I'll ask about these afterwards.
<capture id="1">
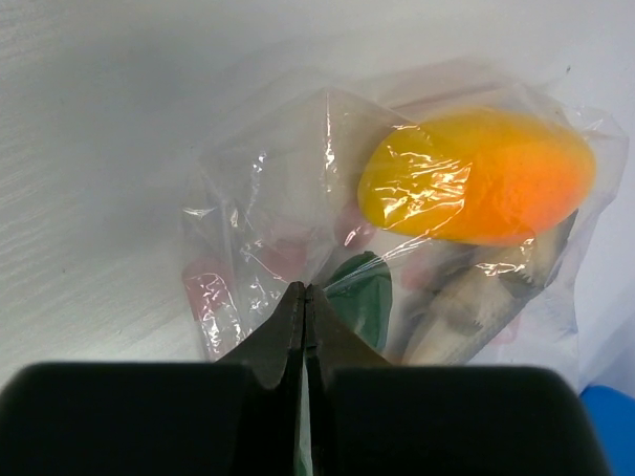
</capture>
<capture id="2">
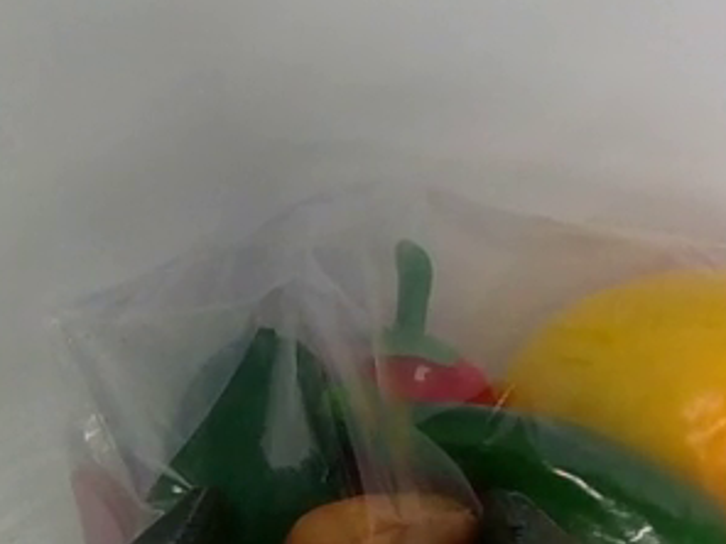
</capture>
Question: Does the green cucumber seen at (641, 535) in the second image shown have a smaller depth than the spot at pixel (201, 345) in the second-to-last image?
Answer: Yes.

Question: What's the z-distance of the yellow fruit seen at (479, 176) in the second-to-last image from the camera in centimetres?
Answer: 16.9 cm.

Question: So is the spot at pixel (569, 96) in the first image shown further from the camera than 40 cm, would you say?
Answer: No.

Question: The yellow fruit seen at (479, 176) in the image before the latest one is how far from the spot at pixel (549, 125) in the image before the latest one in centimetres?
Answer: 5.7 cm.

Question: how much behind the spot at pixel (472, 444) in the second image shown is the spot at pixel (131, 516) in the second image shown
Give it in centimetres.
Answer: 2.6 cm.

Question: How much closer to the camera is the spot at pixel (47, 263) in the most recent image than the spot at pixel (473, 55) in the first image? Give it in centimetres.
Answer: 3.5 cm.

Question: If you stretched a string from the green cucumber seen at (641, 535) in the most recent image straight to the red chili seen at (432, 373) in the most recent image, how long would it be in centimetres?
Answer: 4.1 cm.

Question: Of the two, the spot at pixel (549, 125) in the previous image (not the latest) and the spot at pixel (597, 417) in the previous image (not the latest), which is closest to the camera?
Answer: The spot at pixel (549, 125) in the previous image (not the latest).

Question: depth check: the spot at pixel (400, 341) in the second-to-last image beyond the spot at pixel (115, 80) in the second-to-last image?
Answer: Yes.

